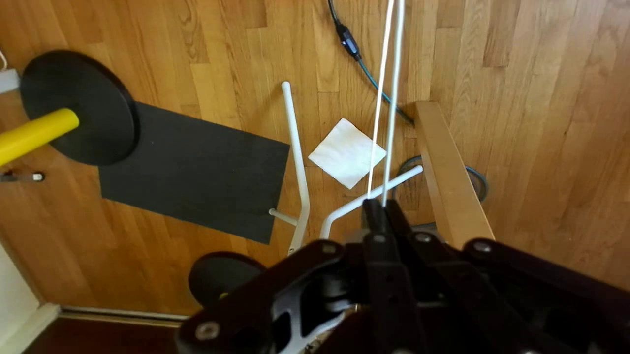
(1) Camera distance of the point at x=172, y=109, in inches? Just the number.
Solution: 41.7
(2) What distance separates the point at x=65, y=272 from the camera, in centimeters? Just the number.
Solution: 154.0
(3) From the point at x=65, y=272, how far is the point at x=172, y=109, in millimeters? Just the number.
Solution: 1005
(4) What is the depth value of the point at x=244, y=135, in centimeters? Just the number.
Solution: 106.1
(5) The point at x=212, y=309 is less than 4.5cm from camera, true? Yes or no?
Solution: no
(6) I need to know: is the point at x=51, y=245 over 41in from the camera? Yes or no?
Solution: yes
